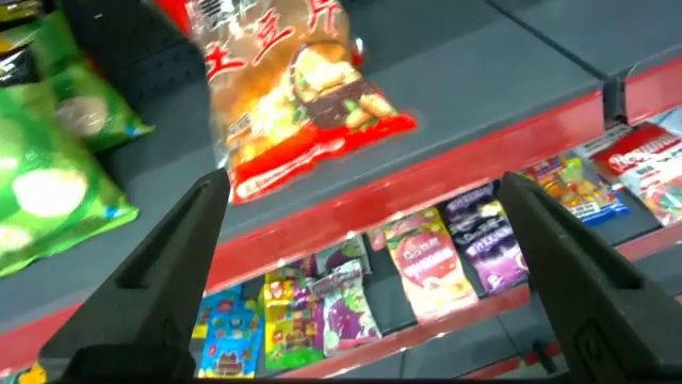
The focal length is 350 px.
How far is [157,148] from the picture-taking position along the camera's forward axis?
42.0 centimetres

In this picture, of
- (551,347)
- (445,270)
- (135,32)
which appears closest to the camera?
(135,32)

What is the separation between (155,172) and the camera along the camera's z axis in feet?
1.290

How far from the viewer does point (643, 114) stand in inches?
11.53

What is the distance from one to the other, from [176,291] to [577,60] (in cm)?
37.1

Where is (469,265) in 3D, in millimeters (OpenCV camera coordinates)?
(239, 121, 644)

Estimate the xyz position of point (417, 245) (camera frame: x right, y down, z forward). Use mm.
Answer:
(147, 88, 662)

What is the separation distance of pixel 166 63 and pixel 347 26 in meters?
0.280

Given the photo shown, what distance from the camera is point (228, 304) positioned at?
717 millimetres

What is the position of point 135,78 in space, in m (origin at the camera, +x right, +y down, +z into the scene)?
(-0.276, -0.164, 0.477)

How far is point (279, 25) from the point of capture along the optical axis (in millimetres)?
310

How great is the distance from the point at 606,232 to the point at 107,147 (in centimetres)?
79.0

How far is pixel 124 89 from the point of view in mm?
482

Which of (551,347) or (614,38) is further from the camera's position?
(551,347)

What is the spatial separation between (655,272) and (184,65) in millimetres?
1172

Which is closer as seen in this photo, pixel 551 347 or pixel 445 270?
pixel 445 270

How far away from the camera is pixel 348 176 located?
0.303 m

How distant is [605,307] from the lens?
0.078m

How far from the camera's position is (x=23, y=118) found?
0.322 meters

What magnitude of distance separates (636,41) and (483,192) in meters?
0.420

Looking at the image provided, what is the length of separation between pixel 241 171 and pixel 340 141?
0.312 ft

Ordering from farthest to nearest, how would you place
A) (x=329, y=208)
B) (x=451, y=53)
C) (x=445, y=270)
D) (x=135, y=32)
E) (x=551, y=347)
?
(x=551, y=347) → (x=445, y=270) → (x=135, y=32) → (x=451, y=53) → (x=329, y=208)
